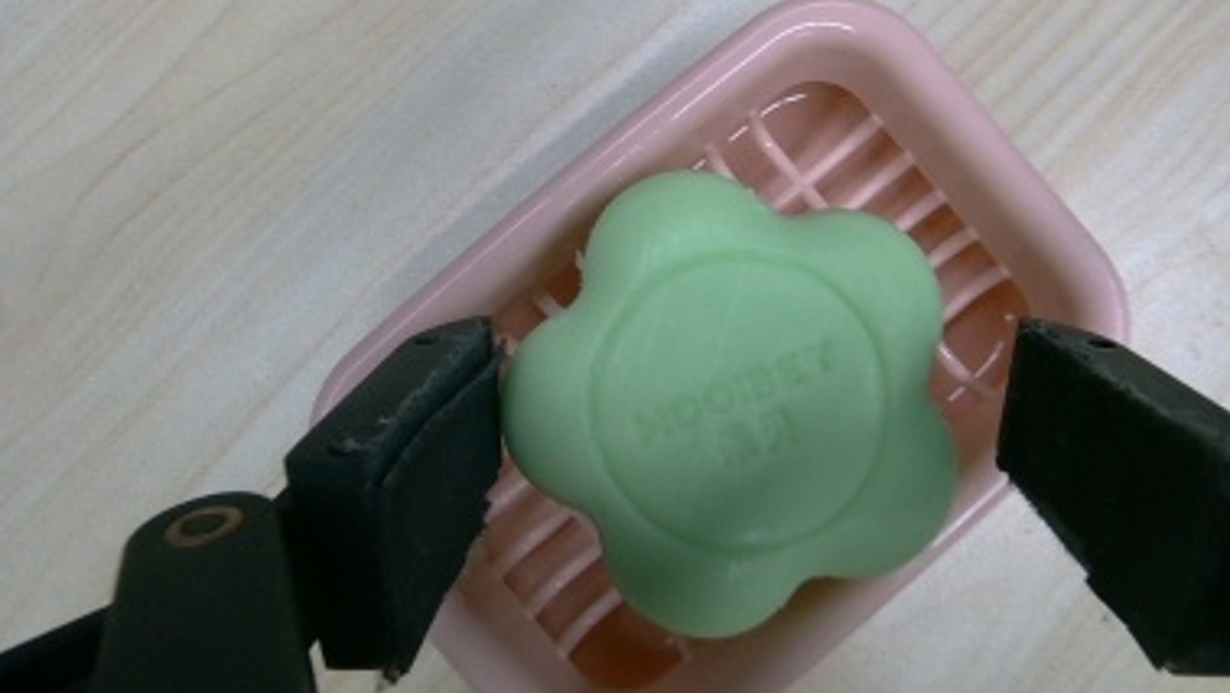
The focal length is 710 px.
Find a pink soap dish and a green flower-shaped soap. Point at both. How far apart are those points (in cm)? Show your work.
Pink soap dish: pixel (821, 112), depth: about 13.3 cm
Green flower-shaped soap: pixel (720, 418), depth: about 9.1 cm
Difference in the image plane: about 5.6 cm
Depth difference = 13.3 - 9.1 = 4.2 cm
Distance = sqrt(difference in the image plane^2 + depth difference^2) = sqrt(5.6^2 + 4.2^2) = 7.0 cm
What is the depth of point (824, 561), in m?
0.092
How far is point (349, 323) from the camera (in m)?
0.142
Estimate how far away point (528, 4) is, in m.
0.145
